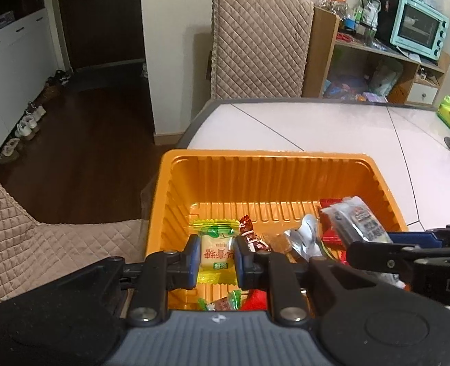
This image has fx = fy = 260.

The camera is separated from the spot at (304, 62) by 103.7 centimetres.
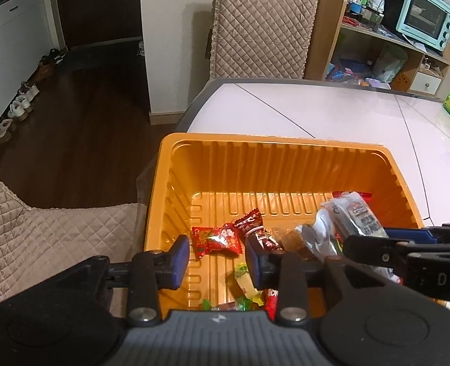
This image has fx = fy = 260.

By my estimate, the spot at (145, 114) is 153.1 centimetres from the camera.
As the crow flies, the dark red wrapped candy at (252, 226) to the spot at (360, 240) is 12.0 centimetres.
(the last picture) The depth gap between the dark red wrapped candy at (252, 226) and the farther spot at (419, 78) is 73.8 centimetres.
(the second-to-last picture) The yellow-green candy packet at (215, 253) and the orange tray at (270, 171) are 18.1 centimetres apart.
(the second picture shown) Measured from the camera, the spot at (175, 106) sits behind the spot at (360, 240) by 129.6 centimetres.
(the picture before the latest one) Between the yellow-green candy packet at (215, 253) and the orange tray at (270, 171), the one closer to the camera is the yellow-green candy packet.
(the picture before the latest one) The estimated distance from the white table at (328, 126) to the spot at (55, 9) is 293.3 centimetres.
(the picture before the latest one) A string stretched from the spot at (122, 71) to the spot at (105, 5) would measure 78.6 centimetres.
